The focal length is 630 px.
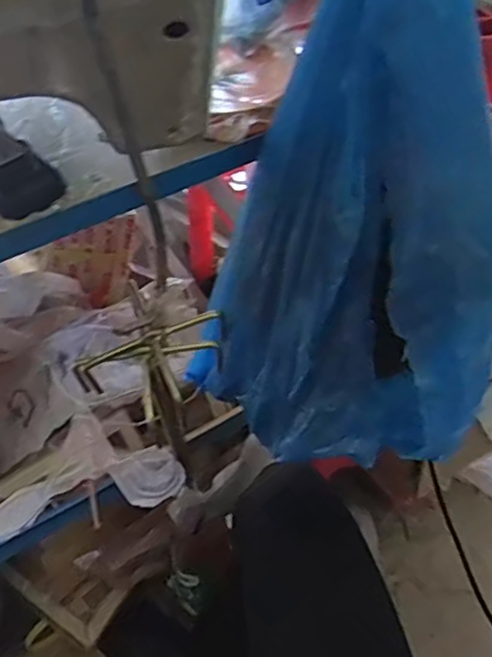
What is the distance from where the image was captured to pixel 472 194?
388 mm

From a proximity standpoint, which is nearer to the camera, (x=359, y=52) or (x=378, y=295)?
(x=359, y=52)

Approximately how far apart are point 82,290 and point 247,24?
0.629 meters

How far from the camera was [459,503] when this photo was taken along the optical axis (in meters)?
1.209

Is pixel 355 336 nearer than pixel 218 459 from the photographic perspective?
Yes

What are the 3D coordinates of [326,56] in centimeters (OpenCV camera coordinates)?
(5.0, -16.9, 38.2)

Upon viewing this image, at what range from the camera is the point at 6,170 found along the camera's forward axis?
42.5cm

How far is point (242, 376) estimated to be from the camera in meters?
0.541

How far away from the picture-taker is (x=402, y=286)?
412 millimetres

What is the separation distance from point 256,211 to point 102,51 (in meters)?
0.181

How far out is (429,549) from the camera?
1185 millimetres

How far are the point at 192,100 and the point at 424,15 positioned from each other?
143 millimetres

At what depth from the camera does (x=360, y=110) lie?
382 mm

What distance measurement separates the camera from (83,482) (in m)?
0.741

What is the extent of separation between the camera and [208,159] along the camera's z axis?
46.8cm

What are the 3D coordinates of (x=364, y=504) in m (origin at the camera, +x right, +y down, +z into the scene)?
(0.214, 0.317, 1.201)

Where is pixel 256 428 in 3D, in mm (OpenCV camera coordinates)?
(9, 86, 564)

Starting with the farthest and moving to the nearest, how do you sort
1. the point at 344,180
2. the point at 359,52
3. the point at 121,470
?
1. the point at 121,470
2. the point at 344,180
3. the point at 359,52

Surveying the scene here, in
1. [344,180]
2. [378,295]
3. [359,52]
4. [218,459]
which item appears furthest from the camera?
[218,459]

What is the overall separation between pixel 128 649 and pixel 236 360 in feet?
2.301

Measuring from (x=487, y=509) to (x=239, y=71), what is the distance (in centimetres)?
100.4

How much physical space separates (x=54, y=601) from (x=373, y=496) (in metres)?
0.573

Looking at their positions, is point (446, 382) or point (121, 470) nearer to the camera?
point (446, 382)
